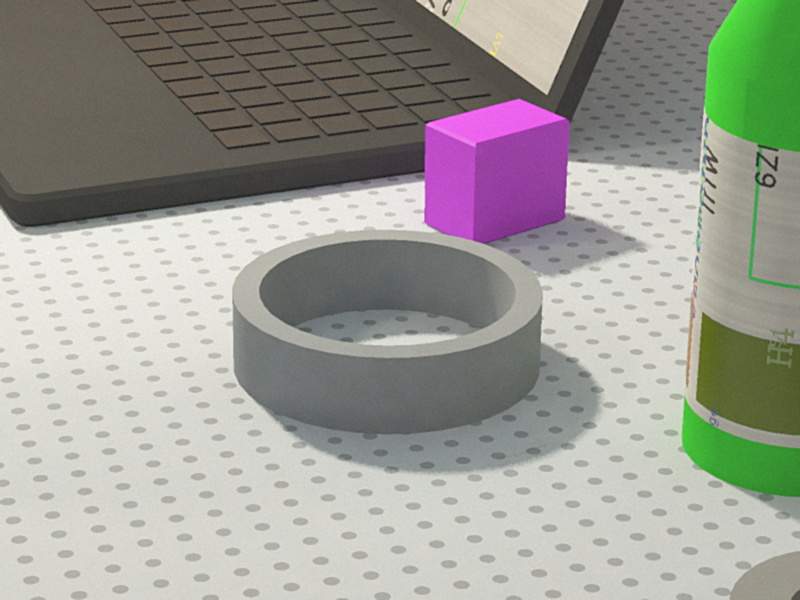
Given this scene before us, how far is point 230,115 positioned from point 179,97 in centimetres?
2.9

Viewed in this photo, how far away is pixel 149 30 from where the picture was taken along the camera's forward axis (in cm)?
95.0

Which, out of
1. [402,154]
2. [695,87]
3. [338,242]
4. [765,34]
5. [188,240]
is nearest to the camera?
[765,34]

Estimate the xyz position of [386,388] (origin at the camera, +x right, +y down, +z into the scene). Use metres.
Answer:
(-0.004, 0.025, 0.657)

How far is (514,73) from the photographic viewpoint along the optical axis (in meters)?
0.887

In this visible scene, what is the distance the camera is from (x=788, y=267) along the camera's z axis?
60.7cm

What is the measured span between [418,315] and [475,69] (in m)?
0.202

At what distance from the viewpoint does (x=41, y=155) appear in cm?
82.4

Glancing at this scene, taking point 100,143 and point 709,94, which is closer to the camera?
point 709,94

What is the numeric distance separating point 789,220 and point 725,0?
0.456m

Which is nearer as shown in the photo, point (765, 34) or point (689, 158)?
point (765, 34)

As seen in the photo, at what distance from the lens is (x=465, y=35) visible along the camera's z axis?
3.032ft

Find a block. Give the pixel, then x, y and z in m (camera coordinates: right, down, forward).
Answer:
(496, 171), at (0.032, -0.043, 0.778)

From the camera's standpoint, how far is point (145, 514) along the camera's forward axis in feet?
2.035

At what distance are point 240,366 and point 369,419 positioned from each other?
1.88 inches

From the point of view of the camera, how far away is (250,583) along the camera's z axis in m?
0.589

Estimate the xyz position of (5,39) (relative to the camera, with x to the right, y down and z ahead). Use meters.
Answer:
(-0.158, -0.104, 0.940)

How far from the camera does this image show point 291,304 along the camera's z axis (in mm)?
723
